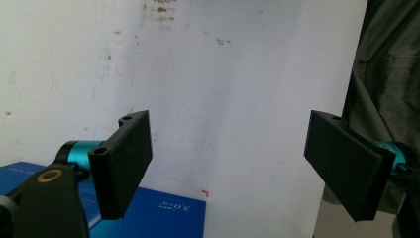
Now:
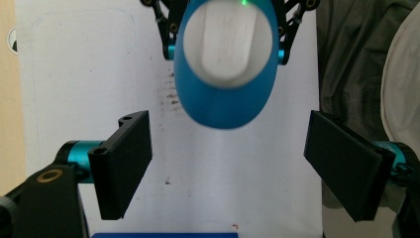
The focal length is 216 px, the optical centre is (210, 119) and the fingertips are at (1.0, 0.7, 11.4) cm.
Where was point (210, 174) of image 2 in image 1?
[188, 117]
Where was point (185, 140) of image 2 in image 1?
[165, 64]
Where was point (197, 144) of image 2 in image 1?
[180, 73]
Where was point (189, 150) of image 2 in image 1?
[167, 79]
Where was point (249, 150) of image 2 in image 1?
[246, 97]
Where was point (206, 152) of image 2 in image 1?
[189, 86]
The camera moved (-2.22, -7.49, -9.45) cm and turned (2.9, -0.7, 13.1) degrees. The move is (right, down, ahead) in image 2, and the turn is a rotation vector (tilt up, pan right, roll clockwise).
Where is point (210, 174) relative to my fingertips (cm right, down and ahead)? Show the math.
In image 1: (188, 117)
Lens distortion: small
Without the rotation = (188, 117) rotated by (-2.9, 0.7, -13.1) degrees = (192, 133)
Disparity in y = 133 - 174 = -41 px
Pixels from centre = 133 - 119 = 14 px
Depth = (focal length · move down - pixels from centre · move ahead) / disparity = (216 · (-7.49) - 14 · (-9.45)) / (-41) = (-1617.84 - (-132.3)) / (-41) = -1485.54 / (-41) = 36.2 cm
Right of the camera = (x - centre x) · depth / focal length = (210 - 210) · 36.2 / 216 = 0.0 cm
Down from the camera = (y - centre y) · depth / focal length = (174 - 119) · 36.2 / 216 = 9.2 cm
From the fingertips = (right, down, depth) - fingertips = (0.0, 9.2, 36.2) - (1.0, 0.7, 11.4) = (-1.0, 8.5, 24.8) cm
Would closing now pinch that exact spot? no
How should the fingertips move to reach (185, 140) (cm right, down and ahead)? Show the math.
In image 1: (165, 64)
Lens distortion: small
Without the rotation = (165, 64) rotated by (-2.9, 0.7, -13.1) degrees = (158, 87)
Disparity in y = 87 - 140 = -53 px
Pixels from centre = 87 - 119 = -32 px
Depth = (focal length · move down - pixels from centre · move ahead) / disparity = (216 · (-7.49) - (-32) · (-9.45)) / (-53) = (-1617.84 - 302.4) / (-53) = -1920.24 / (-53) = 36.2 cm
Right of the camera = (x - centre x) · depth / focal length = (185 - 210) · 36.2 / 216 = -4.2 cm
Down from the camera = (y - centre y) · depth / focal length = (140 - 119) · 36.2 / 216 = 3.5 cm
From the fingertips = (right, down, depth) - fingertips = (-4.2, 3.5, 36.2) - (1.0, 0.7, 11.4) = (-5.2, 2.8, 24.8) cm
Would closing now pinch that exact spot? no
